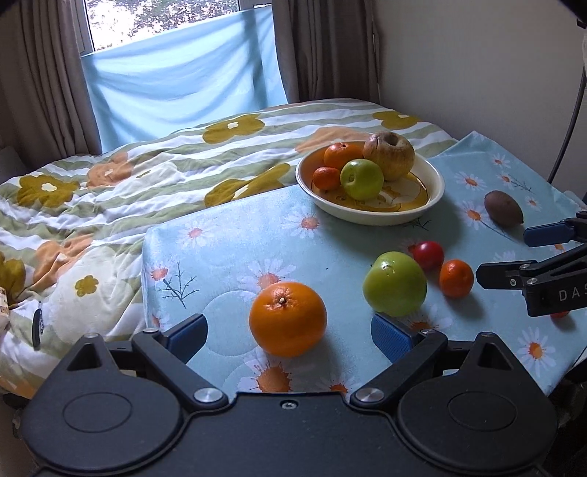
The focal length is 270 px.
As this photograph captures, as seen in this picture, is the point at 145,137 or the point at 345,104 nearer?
the point at 345,104

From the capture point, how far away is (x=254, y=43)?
47.13 inches

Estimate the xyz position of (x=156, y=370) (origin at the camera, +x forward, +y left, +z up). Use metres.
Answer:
(0.071, 0.041, -0.035)

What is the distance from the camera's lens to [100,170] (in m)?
0.975

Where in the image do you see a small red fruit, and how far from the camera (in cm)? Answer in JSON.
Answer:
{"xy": [428, 255], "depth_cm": 24.4}

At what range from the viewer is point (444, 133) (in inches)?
31.95

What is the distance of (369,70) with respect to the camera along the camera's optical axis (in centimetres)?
125.8

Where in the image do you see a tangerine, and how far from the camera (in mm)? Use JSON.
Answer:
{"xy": [456, 278], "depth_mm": 214}

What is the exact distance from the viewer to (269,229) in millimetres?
325

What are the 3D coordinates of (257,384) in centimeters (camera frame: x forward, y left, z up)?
(19.8, 2.5, -10.3)

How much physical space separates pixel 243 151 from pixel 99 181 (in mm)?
642

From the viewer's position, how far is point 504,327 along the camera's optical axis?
19.6cm

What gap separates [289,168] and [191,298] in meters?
0.550

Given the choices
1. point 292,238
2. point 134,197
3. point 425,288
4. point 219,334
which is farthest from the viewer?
point 134,197

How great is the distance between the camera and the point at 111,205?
78.3 cm

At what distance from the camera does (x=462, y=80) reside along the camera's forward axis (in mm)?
785

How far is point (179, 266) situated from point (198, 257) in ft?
0.083

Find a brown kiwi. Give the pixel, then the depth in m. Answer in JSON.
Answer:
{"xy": [503, 207], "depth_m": 0.272}

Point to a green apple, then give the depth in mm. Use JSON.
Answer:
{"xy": [394, 289], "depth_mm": 199}

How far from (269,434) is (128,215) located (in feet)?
2.811

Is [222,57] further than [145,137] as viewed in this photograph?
No

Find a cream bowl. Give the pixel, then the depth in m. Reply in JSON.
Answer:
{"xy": [437, 184], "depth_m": 0.314}
